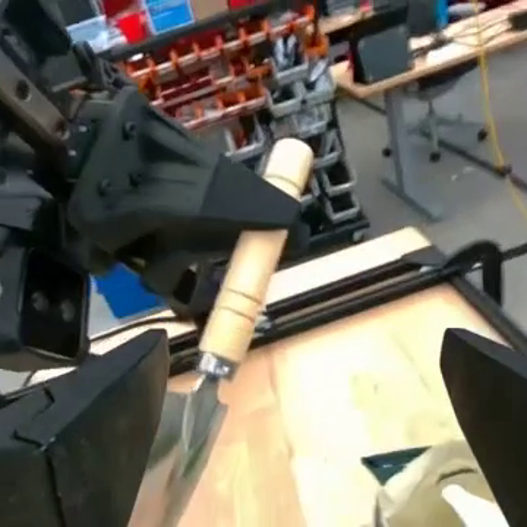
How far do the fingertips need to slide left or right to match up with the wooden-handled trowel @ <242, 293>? It's 0.6 inches to the left.
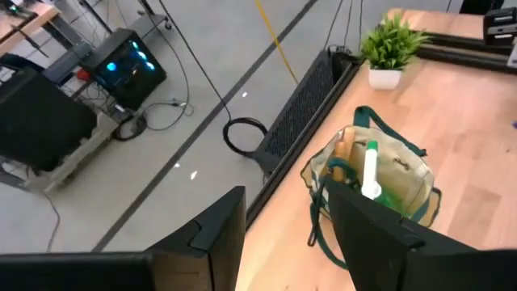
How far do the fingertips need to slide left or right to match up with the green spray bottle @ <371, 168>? It's 5.6 inches to the right.
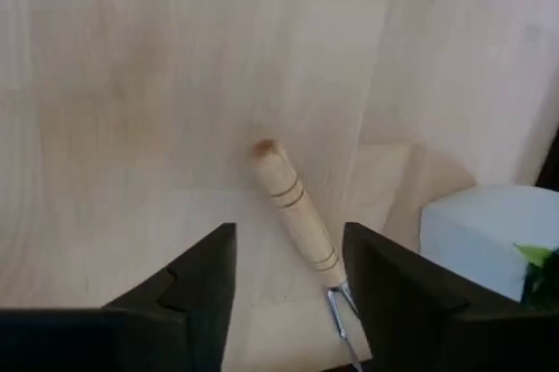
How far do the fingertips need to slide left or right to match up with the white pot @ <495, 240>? It's 3.9 inches to the right.
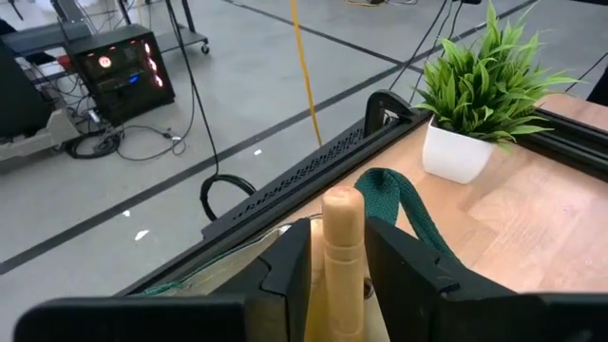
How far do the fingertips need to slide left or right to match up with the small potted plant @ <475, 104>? It's 5.7 inches to the right.
